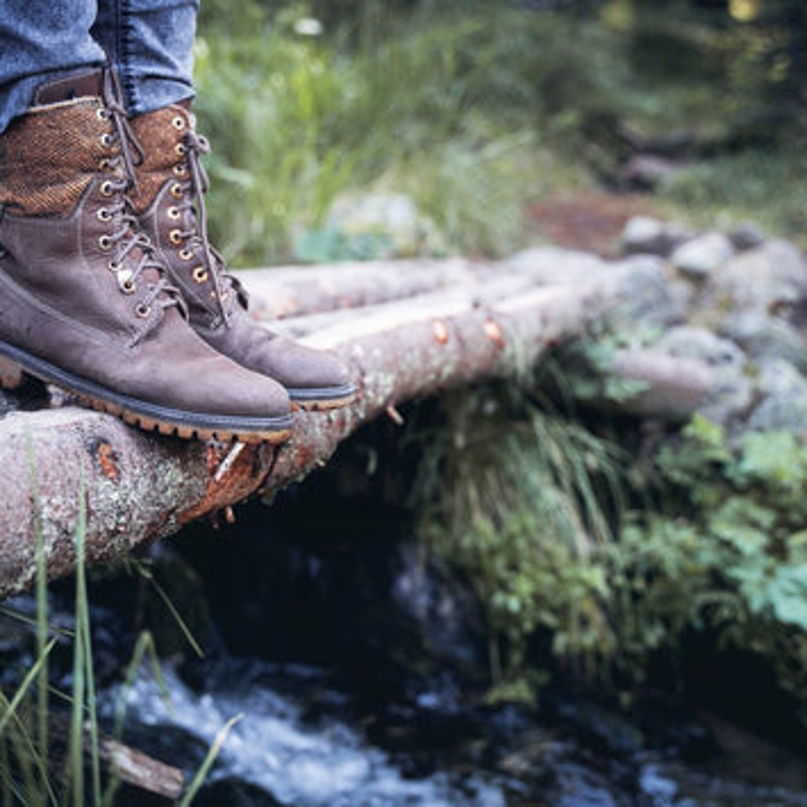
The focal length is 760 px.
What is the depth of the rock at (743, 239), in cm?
443.0
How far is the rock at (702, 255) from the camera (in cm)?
406.6
